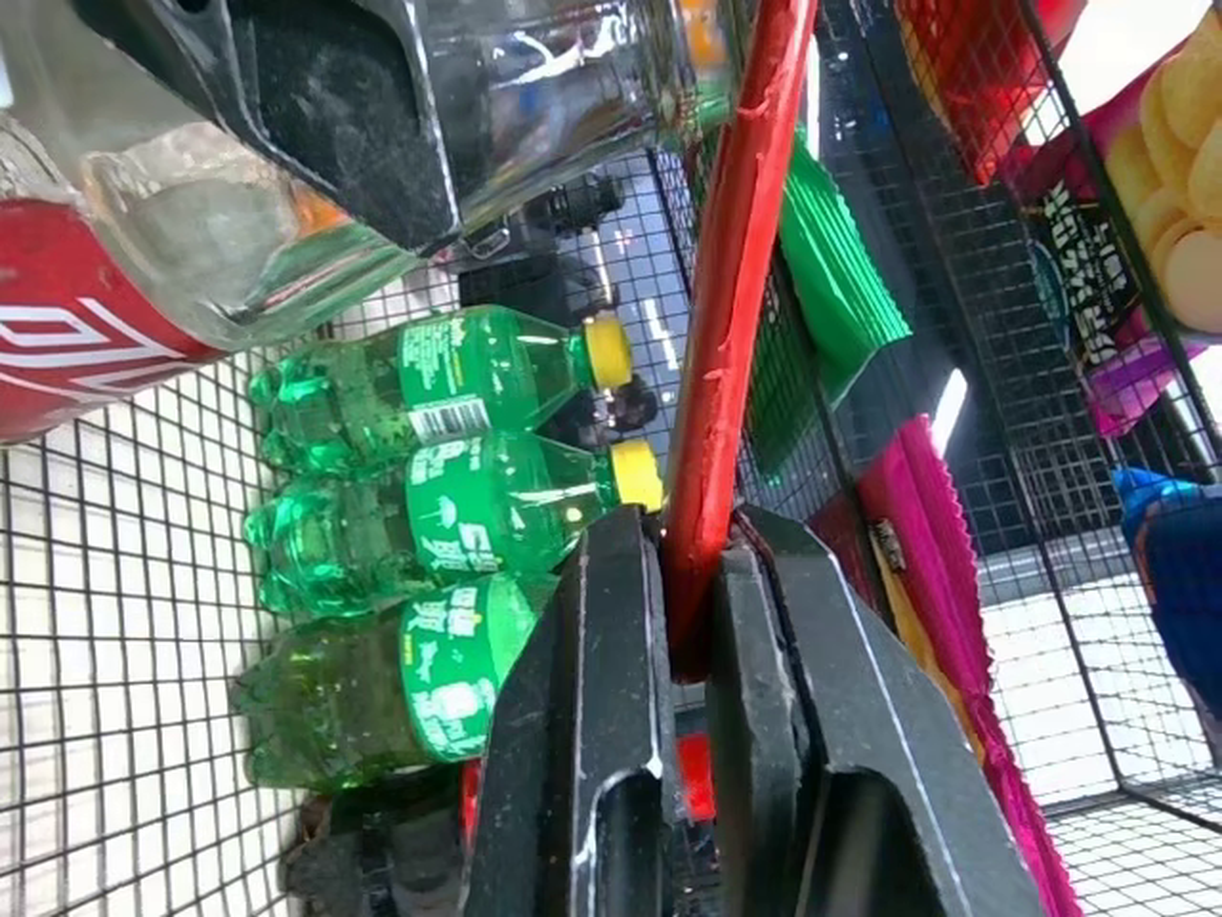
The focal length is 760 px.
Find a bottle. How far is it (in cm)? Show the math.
Pixel: (350, 405)
Edge pixels: (270, 420), (627, 342)
Size in the image = sqrt((627 - 270)^2 + (420 - 342)^2) = 365 px
Real size: about 16.5 cm
Distance from the camera = focal length * real size / size in the image = 760 * 16.5 / 365 = 34.4 cm
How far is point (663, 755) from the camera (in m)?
0.060
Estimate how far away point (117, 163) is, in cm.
9.8
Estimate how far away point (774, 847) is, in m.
0.062
